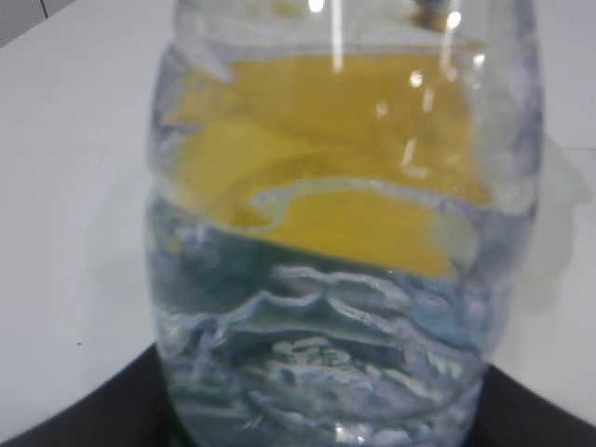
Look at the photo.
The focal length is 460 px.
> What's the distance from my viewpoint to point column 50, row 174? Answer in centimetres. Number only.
34.2
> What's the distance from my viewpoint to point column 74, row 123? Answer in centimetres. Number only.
40.9
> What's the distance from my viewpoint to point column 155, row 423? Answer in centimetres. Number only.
6.8
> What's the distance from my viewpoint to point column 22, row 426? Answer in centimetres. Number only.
18.7
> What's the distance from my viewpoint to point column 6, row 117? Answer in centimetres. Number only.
41.8
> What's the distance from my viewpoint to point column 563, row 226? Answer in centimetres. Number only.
29.1
